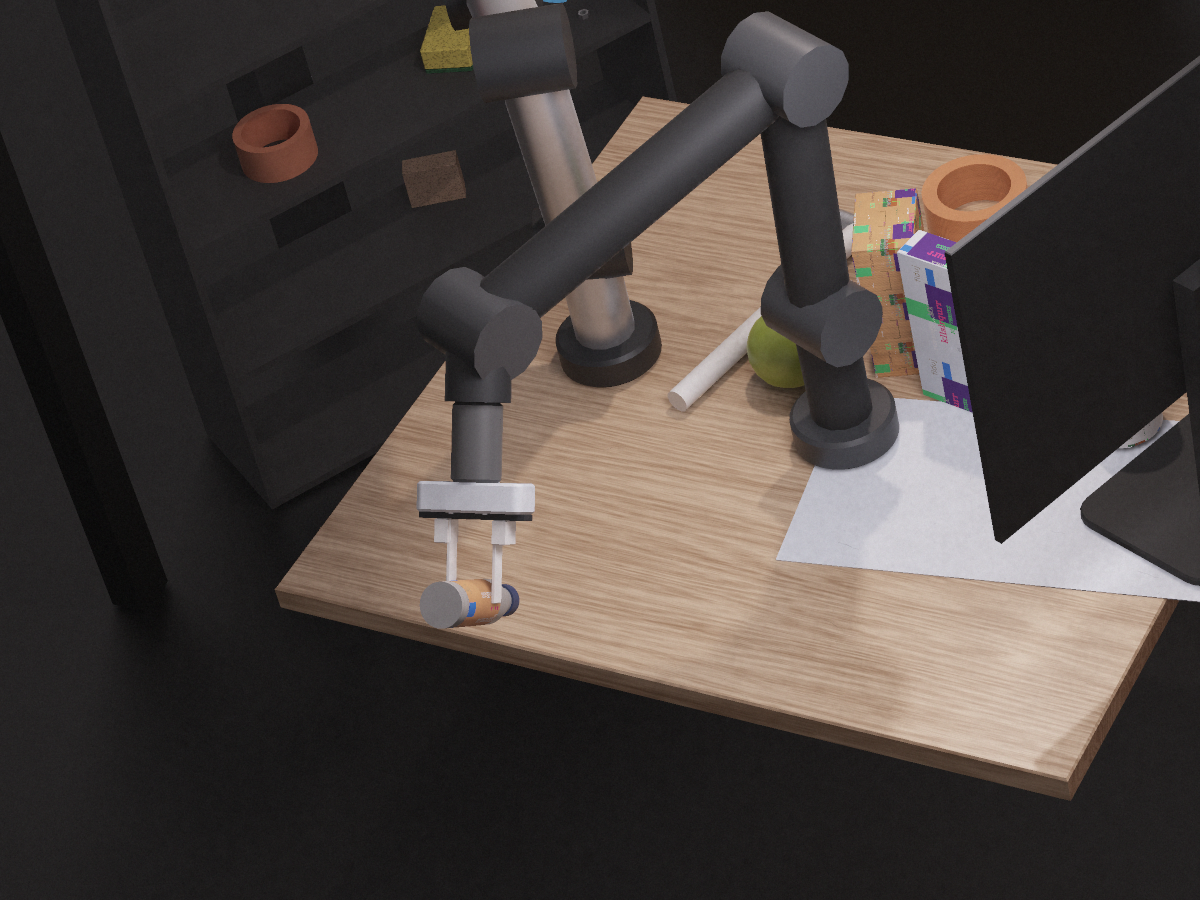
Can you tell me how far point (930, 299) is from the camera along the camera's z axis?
12.255ft

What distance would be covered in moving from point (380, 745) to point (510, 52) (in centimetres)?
136.9

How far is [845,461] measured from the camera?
3.77 meters

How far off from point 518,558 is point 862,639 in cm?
37.0

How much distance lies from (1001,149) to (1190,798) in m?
1.24

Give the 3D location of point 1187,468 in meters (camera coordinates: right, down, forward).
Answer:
(0.551, 0.017, 3.680)

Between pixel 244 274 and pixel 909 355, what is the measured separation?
149.3 centimetres

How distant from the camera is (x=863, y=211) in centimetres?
380.9

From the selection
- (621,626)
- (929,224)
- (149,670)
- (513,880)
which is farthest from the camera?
(149,670)

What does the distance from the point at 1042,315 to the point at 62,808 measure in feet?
6.04

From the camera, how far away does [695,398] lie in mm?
3889

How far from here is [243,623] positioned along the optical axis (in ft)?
16.27

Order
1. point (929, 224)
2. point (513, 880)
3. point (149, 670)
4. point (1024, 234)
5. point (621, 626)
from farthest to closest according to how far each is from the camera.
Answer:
point (149, 670)
point (513, 880)
point (929, 224)
point (621, 626)
point (1024, 234)

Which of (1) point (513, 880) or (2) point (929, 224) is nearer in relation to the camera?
(2) point (929, 224)

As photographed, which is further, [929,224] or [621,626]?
[929,224]

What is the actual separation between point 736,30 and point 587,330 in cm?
48.6

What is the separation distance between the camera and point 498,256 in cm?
541.1

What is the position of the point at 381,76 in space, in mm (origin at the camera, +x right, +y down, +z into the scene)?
(-280, -478, 5025)

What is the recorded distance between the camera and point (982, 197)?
13.274 feet

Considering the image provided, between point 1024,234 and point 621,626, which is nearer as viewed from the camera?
point 1024,234

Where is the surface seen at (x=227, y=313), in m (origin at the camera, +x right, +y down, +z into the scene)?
(-0.481, -0.176, 5.071)

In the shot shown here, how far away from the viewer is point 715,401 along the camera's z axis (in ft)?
12.79

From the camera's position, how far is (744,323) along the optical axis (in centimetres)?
393.9
